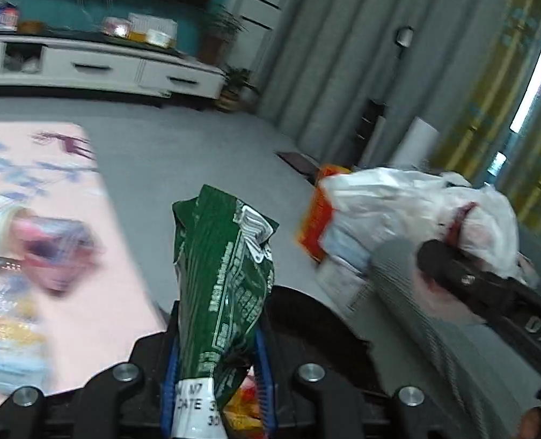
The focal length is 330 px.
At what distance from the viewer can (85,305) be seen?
255 mm

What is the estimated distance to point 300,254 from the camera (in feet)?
4.176

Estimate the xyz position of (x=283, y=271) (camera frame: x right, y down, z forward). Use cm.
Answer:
(4.8, 18.0, 114.2)

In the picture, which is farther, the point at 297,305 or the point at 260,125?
the point at 260,125

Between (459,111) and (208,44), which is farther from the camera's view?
(208,44)

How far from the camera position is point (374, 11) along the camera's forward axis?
1.858 metres

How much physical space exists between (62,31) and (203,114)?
111.7 cm

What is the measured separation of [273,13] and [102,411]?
279.8 cm

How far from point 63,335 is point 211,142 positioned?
5.561ft

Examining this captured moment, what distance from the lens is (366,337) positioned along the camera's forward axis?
30.55 inches

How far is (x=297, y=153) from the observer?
7.547ft

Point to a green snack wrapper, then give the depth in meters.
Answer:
[223, 307], 0.095 meters

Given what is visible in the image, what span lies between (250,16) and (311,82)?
2.310ft

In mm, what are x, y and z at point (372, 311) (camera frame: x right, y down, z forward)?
(256, 222, 763)

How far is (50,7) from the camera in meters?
1.292

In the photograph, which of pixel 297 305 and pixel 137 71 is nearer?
pixel 297 305

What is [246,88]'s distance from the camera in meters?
2.553

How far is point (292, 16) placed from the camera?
2331 millimetres
